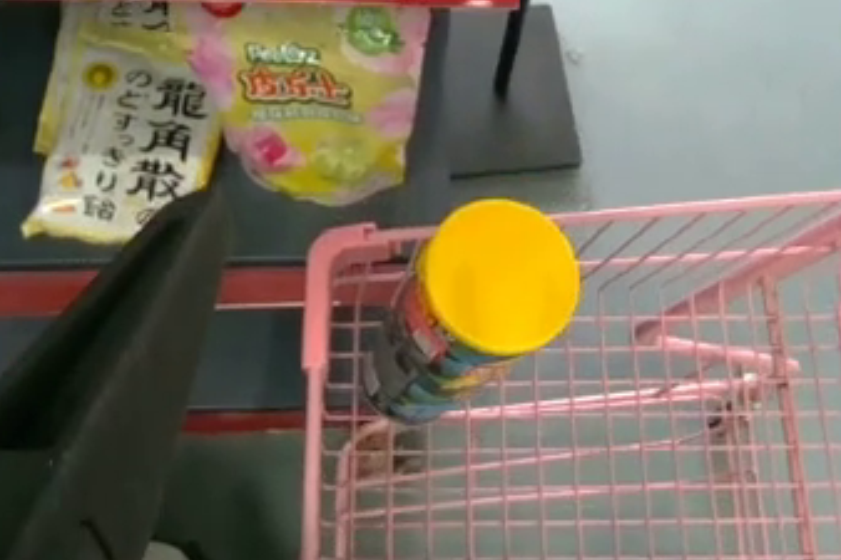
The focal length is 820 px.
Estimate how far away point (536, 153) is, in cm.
122.6
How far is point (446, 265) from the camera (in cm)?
33.3
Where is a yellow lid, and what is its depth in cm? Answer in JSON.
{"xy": [498, 270], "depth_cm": 33.9}
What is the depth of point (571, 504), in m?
1.061
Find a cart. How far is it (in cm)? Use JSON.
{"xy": [670, 504], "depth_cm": 107.8}
